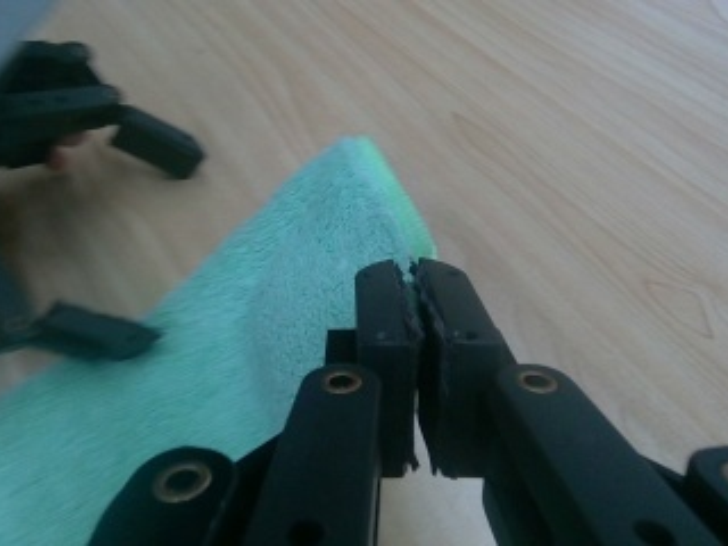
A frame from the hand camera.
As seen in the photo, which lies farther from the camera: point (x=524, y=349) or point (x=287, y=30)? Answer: Point (x=287, y=30).
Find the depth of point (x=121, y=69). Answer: 30.0 cm.
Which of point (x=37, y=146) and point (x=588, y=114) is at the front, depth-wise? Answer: Point (x=37, y=146).
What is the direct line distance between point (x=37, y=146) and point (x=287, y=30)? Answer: 16.7 cm.
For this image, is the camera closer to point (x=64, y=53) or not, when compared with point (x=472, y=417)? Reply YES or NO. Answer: NO.
